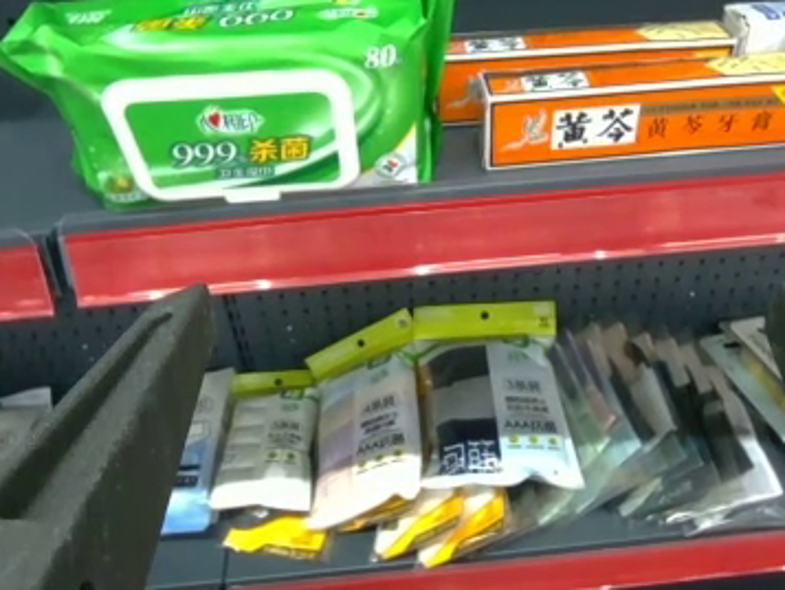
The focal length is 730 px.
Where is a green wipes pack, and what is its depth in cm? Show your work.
Position in the image: (245, 93)
Edges: (62, 111), (440, 70)
Apparent size = sqrt((440 - 62)**2 + (111 - 70)**2) = 380 px
Real size ~ 18.6 cm
Distance from the camera = focal length * real size / apparent size = 730 * 18.6 / 380 = 35.7 cm
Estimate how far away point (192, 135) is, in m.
0.354
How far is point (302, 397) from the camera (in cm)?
80.0
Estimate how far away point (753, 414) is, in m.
0.794
